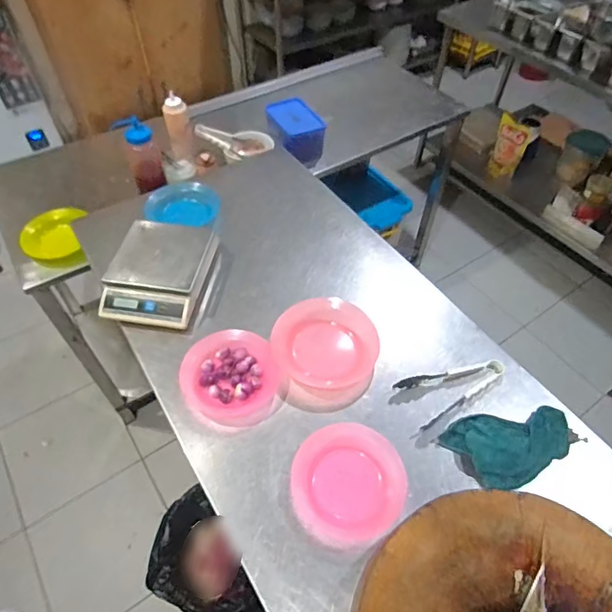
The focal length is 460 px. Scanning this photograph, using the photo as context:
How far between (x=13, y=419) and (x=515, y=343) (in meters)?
1.914

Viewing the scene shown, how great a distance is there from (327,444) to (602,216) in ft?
5.765

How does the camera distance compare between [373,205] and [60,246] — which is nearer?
[60,246]

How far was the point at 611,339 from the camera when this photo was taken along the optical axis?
6.042 feet

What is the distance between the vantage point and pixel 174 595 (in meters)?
1.060

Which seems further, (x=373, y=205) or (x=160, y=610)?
(x=373, y=205)

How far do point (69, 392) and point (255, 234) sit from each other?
3.465 feet

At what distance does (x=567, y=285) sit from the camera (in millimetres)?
1993

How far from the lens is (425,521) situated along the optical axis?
0.603 meters

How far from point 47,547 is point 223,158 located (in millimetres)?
1283

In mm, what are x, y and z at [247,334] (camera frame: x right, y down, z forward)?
(-108, 53, 844)

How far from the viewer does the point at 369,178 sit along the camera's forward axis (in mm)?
1826

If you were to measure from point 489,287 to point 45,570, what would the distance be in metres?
1.925

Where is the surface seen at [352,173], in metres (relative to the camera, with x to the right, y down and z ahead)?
(0.190, -0.540, 1.857)

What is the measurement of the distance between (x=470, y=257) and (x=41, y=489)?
6.294 ft

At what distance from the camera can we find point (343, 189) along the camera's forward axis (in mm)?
1816

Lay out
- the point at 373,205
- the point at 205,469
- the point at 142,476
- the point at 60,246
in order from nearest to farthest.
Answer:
the point at 205,469, the point at 60,246, the point at 142,476, the point at 373,205

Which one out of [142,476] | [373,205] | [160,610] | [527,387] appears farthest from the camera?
[373,205]

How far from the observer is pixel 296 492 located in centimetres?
69.7

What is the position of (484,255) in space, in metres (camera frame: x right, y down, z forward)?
(0.817, -0.232, 2.089)

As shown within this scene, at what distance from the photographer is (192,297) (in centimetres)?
86.9

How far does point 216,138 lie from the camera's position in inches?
49.29

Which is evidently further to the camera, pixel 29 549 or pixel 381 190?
pixel 381 190
